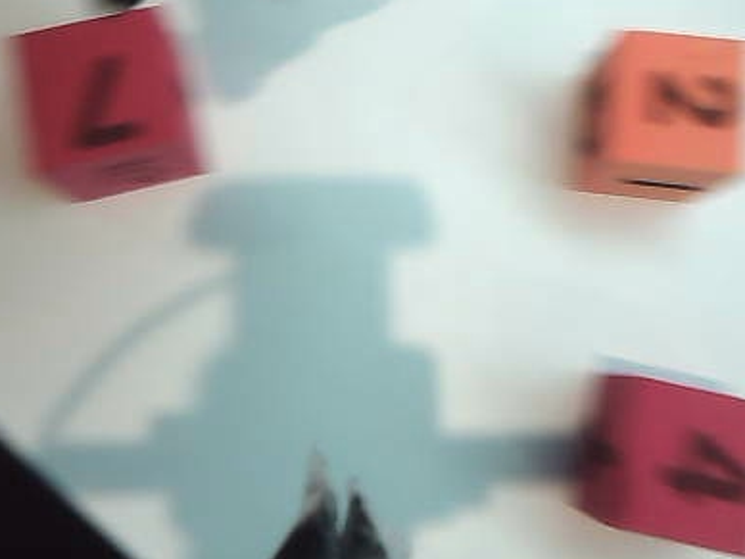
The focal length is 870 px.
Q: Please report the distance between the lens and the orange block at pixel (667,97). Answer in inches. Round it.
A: The depth is 12 inches.
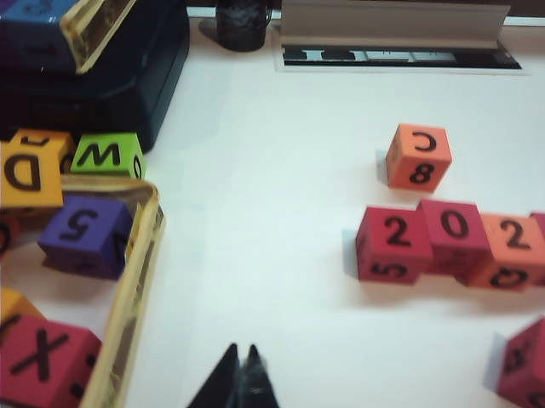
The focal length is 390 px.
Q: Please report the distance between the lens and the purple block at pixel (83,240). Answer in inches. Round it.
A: The depth is 12 inches.
